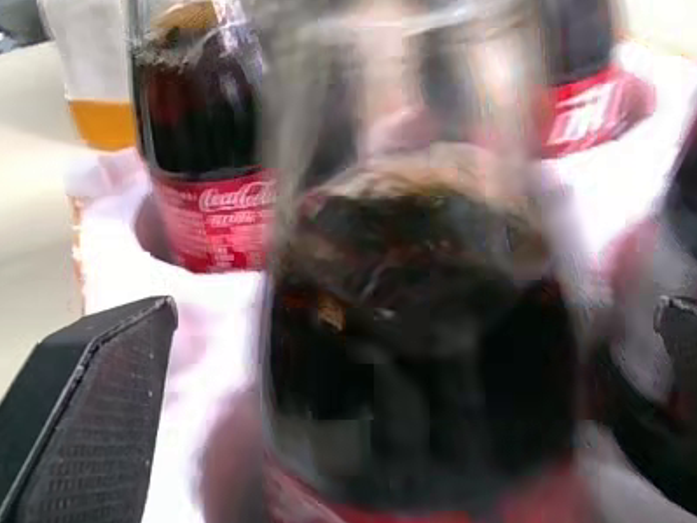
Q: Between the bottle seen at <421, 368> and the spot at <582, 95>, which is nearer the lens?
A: bottle seen at <421, 368>
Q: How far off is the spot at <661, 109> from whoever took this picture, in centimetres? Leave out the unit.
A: 18.2
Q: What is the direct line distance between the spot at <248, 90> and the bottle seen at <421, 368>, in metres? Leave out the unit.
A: 0.095
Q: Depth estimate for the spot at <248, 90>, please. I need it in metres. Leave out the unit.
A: 0.156
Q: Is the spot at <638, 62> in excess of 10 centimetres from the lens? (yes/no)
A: yes
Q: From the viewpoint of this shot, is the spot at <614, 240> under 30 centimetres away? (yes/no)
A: yes
